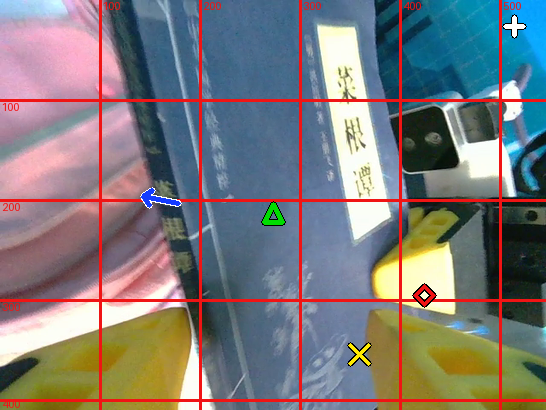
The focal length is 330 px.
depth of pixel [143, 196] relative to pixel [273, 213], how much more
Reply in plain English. In this image, pixel [143, 196] is behind pixel [273, 213] by roughly 17.9 centimetres.
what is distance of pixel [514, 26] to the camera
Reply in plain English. In camera coordinates, pixel [514, 26] has a depth of 56.9 centimetres.
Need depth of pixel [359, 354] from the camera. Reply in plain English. Seen from the camera, pixel [359, 354] lies at a depth of 15.3 centimetres.
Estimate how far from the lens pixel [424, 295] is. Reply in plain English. The distance from the camera to pixel [424, 295] is 15.6 centimetres.
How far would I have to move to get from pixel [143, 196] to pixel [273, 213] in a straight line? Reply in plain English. Between pixel [143, 196] and pixel [273, 213], the distance is 21.3 centimetres.
